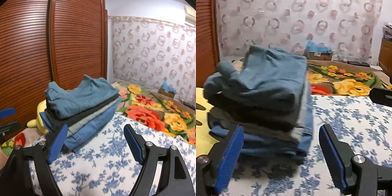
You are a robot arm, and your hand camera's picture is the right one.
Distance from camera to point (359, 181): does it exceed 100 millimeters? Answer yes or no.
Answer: no
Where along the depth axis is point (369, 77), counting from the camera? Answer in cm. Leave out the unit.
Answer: 130.8
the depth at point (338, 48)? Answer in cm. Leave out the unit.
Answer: 207.8
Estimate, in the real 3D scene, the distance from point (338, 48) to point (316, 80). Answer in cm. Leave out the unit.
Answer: 113.8
